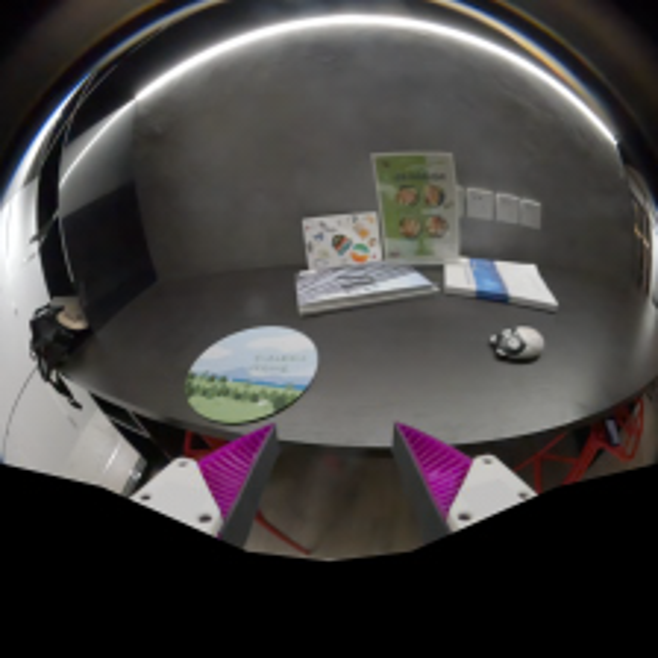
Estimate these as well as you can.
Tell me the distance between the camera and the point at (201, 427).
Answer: Approx. 29.7cm.
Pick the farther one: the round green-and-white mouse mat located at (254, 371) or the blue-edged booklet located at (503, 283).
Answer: The blue-edged booklet.
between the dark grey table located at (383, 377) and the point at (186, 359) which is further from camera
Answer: The point at (186, 359).
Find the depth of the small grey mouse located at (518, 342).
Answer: Approx. 31.8cm.
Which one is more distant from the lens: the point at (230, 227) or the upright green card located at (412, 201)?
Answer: The point at (230, 227).
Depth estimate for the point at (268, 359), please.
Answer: Approx. 39.5cm.
